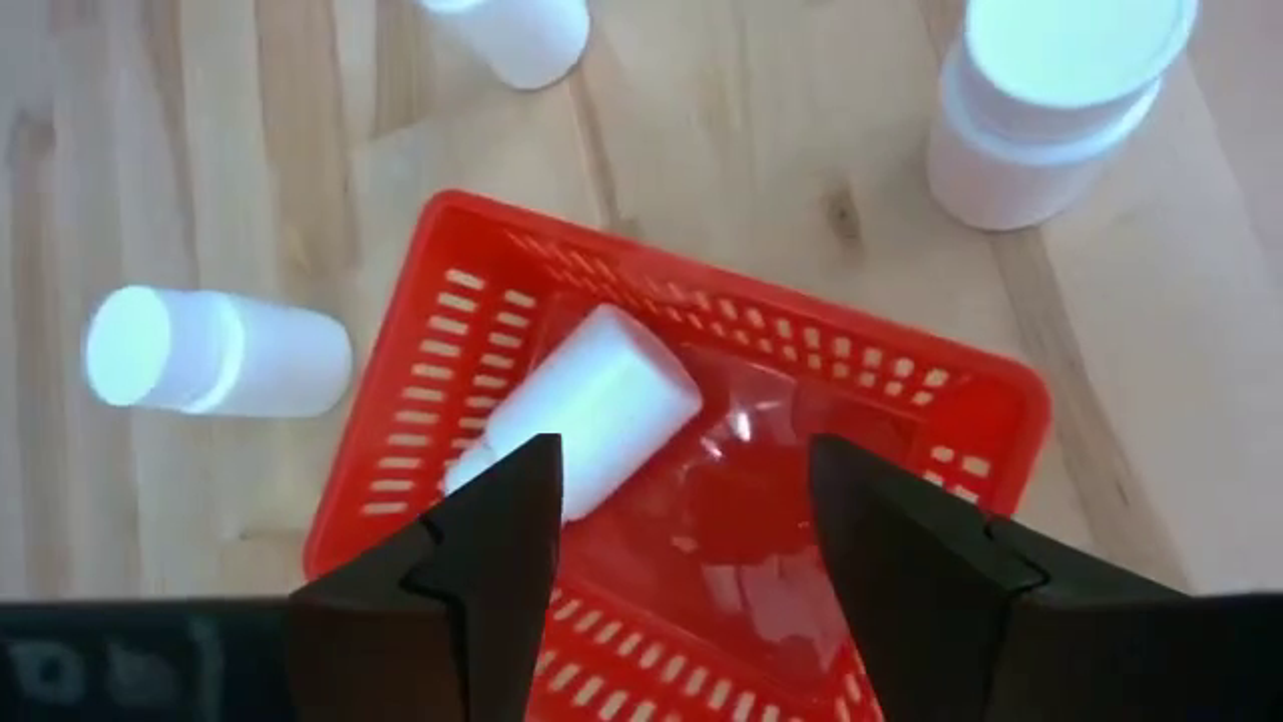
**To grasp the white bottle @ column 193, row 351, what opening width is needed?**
roughly 0.038m

